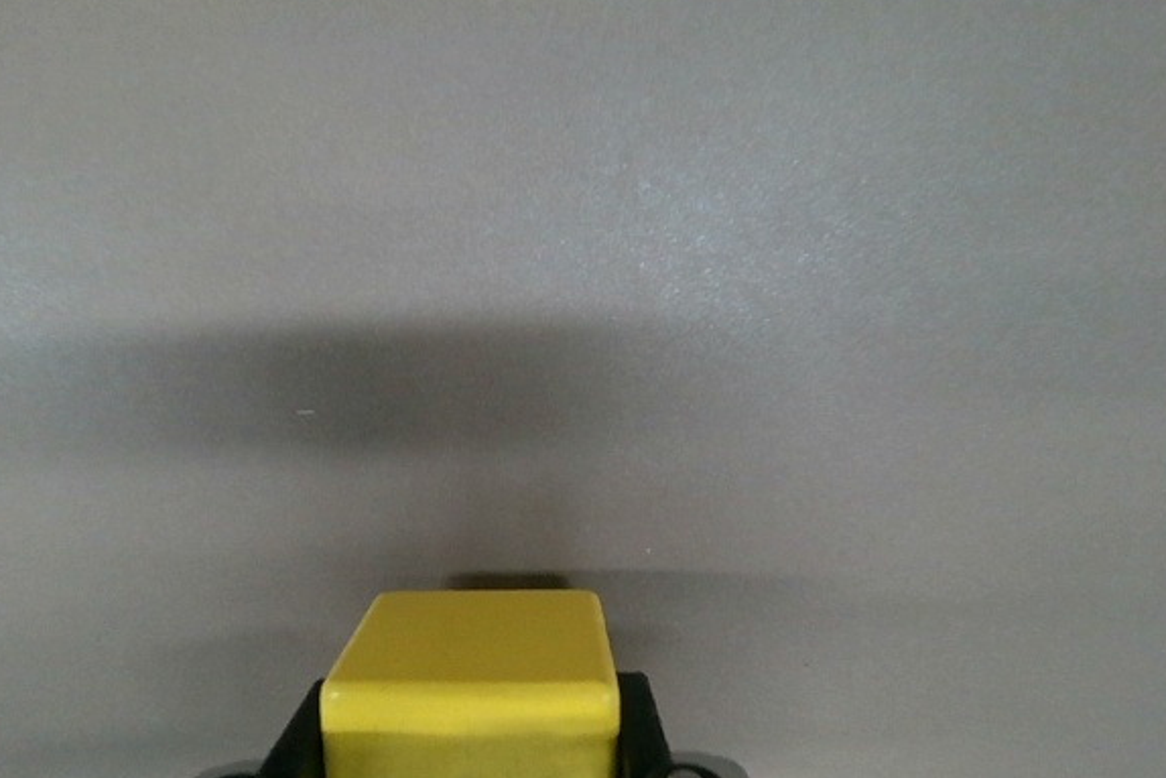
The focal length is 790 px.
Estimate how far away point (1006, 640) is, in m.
0.186
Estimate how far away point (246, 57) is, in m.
0.172
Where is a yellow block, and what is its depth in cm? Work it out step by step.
Location: (470, 699)
Endpoints: (326, 750), (614, 750)
Size in pixels = 614 − 326 = 288 px
Physical size ≈ 4.8 cm
Depth = focal length × physical size ÷ size in pixels = 790 × 4.8 ÷ 288 = 13.2 cm
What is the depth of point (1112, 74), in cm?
16.7
